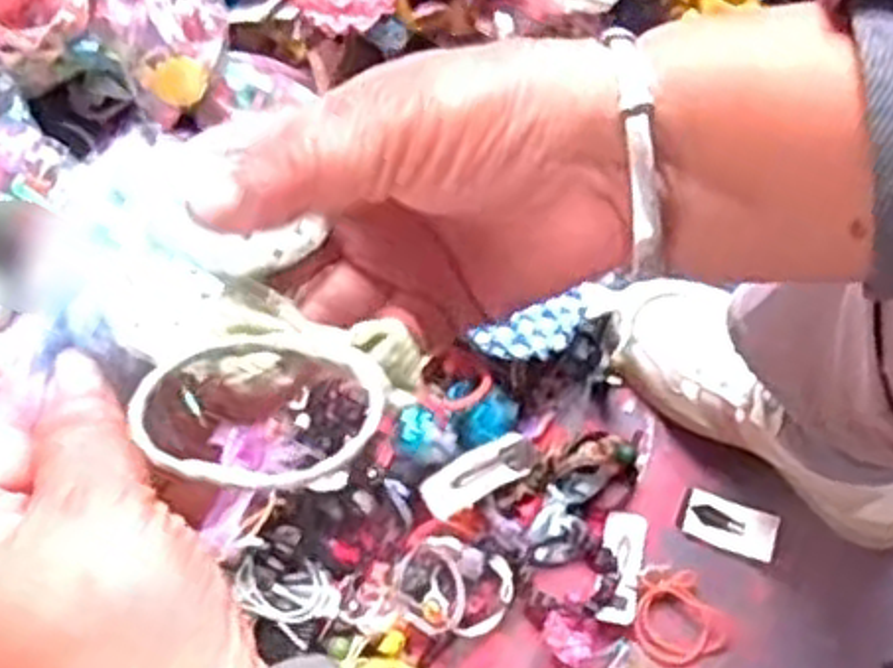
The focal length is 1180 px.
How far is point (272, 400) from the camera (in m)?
0.274
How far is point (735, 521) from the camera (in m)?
0.780
